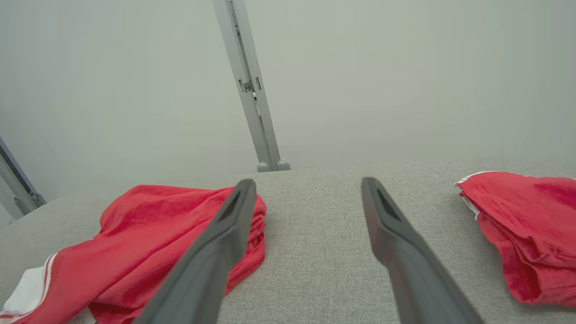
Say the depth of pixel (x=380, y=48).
approximately 66cm
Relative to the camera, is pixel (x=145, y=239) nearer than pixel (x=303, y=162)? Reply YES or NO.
YES
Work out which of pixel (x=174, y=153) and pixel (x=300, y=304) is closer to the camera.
pixel (x=300, y=304)
